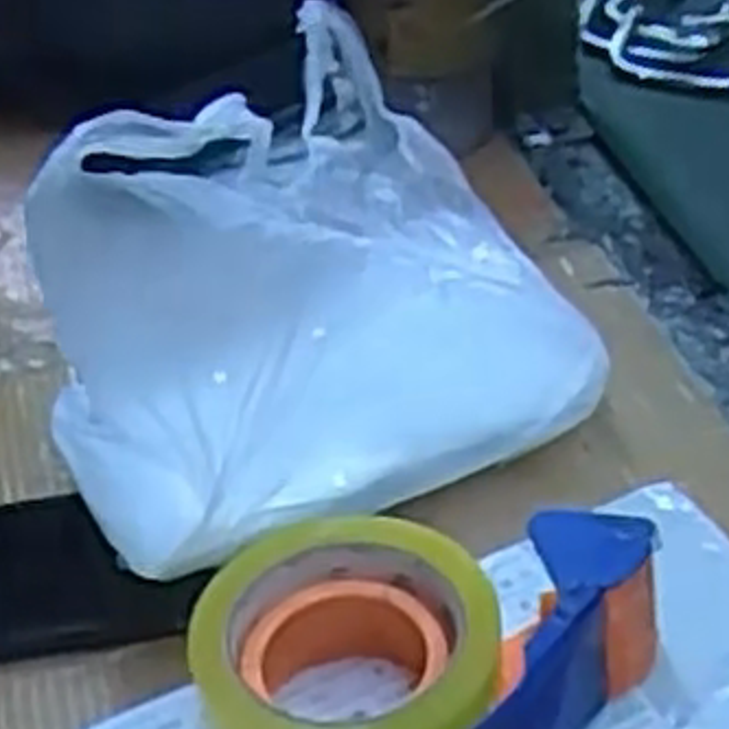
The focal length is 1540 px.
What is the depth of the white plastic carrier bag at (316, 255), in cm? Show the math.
Edges: (53, 444), (491, 210)
Real span ≈ 20.0 cm
Span in pixels = √((491 - 53)² + (444 - 210)²) = 497 px
Distance from the camera = focal length · real span / span in pixels = 1540 · 20.0 / 497 = 62.0 cm
